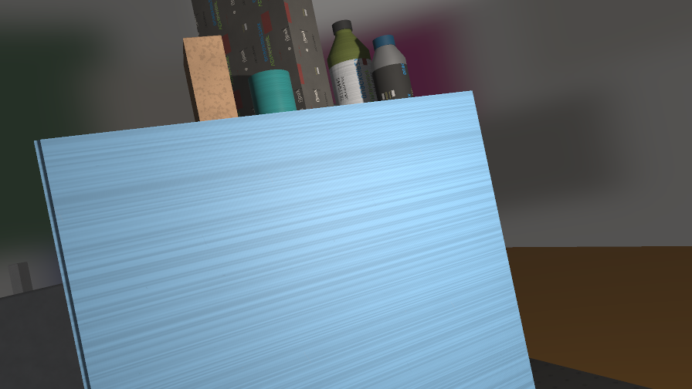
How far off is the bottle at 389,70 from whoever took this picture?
Maybe 609 mm.
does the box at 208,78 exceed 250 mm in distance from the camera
Yes
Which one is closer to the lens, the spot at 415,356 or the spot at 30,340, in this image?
The spot at 415,356 is closer to the camera.
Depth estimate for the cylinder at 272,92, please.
Close to 517 mm.
